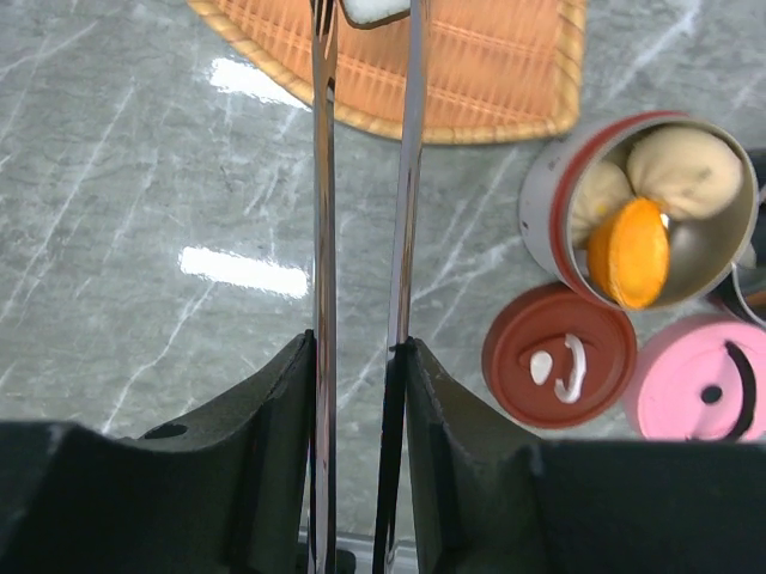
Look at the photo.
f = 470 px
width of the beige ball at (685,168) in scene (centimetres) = 5.8
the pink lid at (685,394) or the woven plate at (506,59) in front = woven plate
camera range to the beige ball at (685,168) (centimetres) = 25.0
